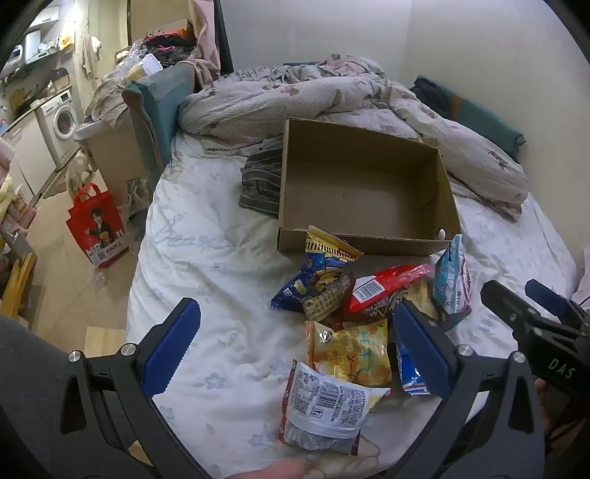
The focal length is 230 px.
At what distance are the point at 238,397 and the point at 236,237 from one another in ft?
0.778

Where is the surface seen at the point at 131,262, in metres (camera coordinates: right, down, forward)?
(-0.707, 0.110, 0.783)

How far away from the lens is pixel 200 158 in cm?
50.5

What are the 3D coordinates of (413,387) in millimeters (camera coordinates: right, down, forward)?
(116, 150, 167)

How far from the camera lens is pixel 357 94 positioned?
56.3cm

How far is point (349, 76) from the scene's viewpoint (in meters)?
1.087

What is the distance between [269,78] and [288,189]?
41.46 inches

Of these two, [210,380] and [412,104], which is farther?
[412,104]

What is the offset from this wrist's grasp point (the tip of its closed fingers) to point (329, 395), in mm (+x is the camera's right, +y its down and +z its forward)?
(28, 101, 27)

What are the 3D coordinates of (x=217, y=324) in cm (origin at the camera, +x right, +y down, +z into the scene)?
(-9.9, 10.9, 25.7)

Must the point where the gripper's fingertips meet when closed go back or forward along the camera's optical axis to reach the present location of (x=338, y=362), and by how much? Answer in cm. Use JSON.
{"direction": "forward", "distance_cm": 7.5}

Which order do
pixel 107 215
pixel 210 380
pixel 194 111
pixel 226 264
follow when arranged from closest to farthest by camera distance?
pixel 210 380
pixel 226 264
pixel 194 111
pixel 107 215

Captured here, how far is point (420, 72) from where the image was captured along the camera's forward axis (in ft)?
3.809

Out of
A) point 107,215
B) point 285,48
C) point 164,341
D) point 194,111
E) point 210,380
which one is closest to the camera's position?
point 164,341

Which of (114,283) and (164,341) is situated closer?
(164,341)

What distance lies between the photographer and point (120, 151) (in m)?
0.603

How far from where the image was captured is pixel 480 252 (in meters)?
0.345

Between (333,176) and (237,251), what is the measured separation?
21.8 cm

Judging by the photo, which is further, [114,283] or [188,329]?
[114,283]

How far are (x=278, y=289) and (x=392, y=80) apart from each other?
1.944 m

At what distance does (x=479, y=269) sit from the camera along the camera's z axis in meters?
0.323

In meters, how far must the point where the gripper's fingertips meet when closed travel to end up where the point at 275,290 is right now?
0.170

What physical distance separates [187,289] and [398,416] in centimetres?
31.9

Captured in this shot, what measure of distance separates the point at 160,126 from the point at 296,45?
133.6 cm

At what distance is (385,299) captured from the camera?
224 millimetres

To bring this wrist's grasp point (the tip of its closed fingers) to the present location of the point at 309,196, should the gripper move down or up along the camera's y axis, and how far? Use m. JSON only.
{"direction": "up", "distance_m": 0.104}

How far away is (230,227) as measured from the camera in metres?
0.365
